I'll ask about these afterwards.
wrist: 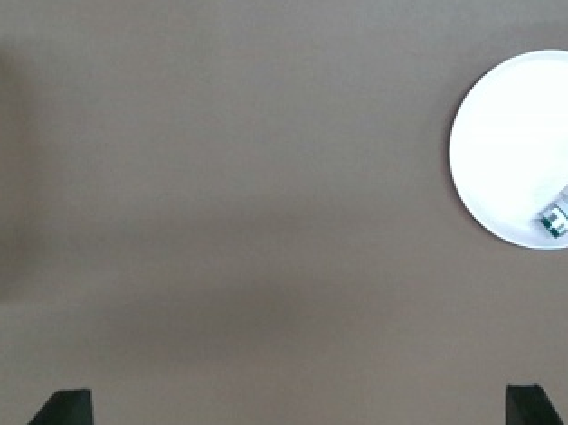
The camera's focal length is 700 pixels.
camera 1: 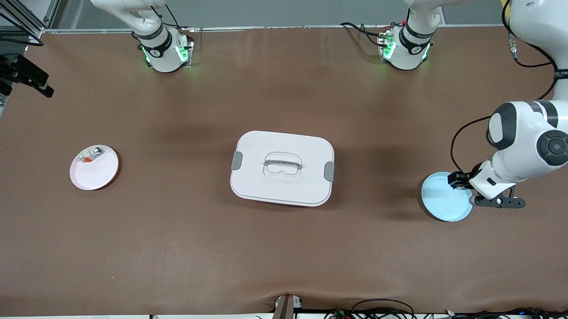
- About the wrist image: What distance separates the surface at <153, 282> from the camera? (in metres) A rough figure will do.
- About 0.70 metres.
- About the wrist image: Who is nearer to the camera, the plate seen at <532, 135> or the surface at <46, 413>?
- The surface at <46, 413>.
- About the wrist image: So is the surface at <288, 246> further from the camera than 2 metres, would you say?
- No.
